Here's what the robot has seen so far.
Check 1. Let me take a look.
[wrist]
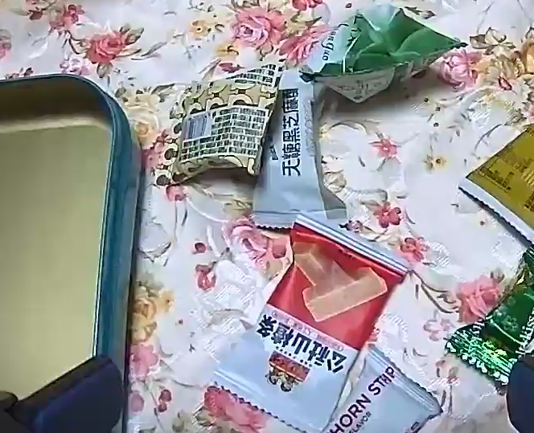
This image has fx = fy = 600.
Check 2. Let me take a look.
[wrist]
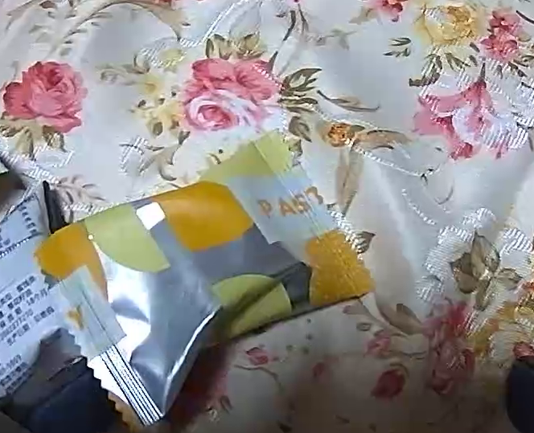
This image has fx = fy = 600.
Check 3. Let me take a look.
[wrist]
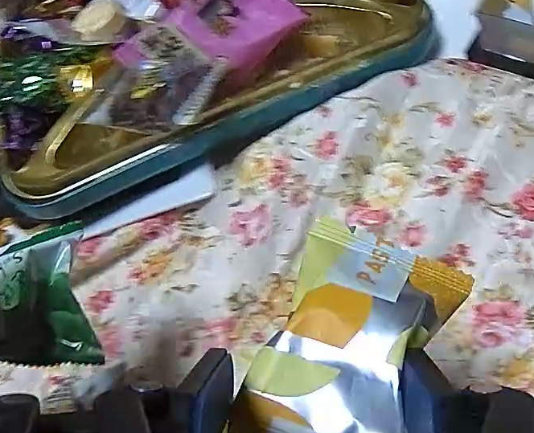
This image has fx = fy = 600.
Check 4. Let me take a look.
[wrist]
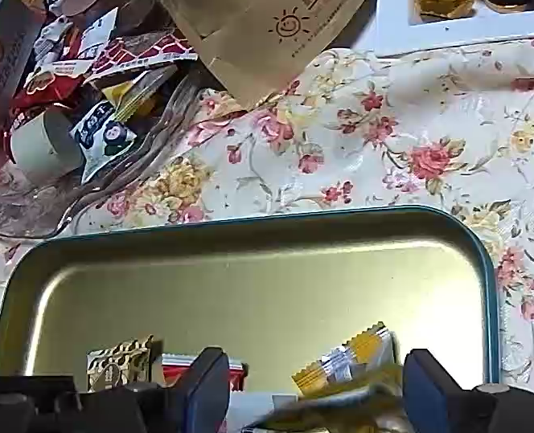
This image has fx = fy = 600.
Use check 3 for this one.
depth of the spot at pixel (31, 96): 0.360 meters
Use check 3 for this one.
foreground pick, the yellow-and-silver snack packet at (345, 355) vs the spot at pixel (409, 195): The yellow-and-silver snack packet at (345, 355)
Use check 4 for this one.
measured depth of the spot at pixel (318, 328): 0.302 meters
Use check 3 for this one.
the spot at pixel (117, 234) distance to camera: 0.365 meters
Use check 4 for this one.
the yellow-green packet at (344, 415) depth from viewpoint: 0.264 meters
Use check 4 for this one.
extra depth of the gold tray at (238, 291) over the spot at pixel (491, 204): 0.044 meters
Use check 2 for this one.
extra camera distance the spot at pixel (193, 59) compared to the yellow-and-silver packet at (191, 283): 0.040 meters
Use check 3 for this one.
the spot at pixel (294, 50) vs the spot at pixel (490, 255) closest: The spot at pixel (490, 255)
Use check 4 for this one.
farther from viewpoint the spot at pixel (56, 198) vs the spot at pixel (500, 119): The spot at pixel (56, 198)
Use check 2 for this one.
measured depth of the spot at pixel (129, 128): 0.169 meters
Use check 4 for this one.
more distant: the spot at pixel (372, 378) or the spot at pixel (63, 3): The spot at pixel (63, 3)
